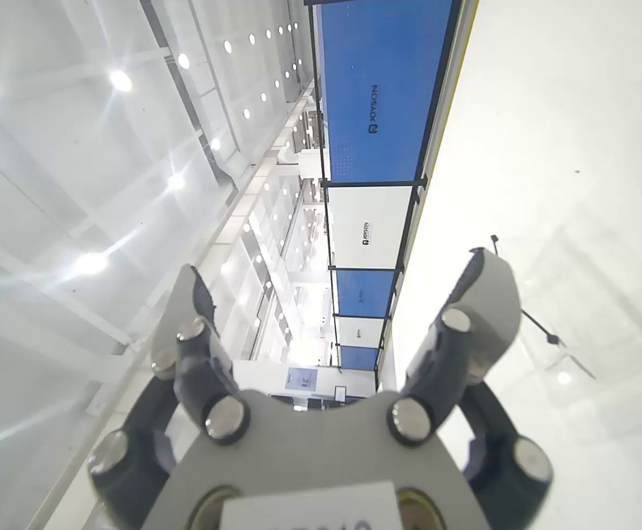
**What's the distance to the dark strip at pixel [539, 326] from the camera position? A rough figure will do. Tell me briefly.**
0.2 m, roughly.

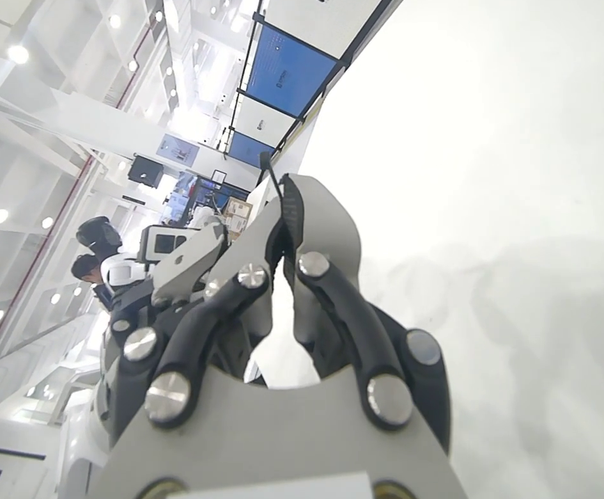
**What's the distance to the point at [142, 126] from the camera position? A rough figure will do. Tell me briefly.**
3.2 m, roughly.

